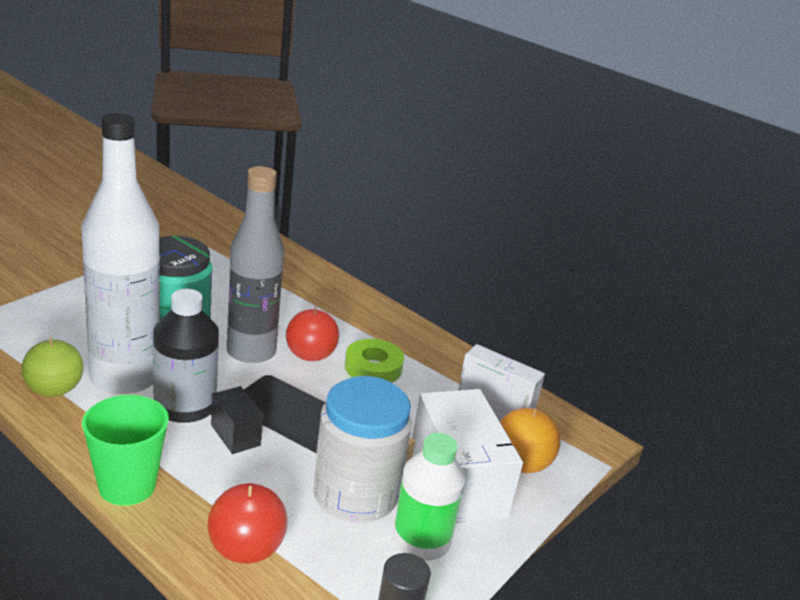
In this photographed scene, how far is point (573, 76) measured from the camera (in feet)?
17.20

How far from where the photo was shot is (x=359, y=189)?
3474mm

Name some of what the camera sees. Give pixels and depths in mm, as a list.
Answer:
- jar (362, 449): 817 mm

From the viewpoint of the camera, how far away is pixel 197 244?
3.401 ft

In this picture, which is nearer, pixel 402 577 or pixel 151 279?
pixel 402 577

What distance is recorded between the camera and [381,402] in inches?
33.11

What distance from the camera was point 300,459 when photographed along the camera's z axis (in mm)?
937

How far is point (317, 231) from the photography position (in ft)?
10.25

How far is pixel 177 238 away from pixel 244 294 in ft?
0.34

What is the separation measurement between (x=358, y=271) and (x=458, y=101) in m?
1.92

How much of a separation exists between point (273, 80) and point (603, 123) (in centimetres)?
213.2

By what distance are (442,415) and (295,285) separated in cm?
40.0

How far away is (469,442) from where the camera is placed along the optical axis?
88.1cm

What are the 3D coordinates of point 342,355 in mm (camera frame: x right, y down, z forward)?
(-70, 68, 1109)

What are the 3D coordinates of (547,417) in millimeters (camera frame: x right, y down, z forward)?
(155, 124, 954)

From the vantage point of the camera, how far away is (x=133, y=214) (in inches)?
35.36

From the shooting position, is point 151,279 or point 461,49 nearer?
point 151,279

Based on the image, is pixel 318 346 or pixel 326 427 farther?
pixel 318 346
